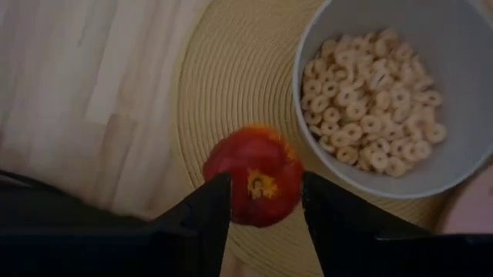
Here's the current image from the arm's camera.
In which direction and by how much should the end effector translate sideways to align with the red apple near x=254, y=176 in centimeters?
left: 0.6
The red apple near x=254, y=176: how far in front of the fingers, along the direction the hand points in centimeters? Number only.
4.2
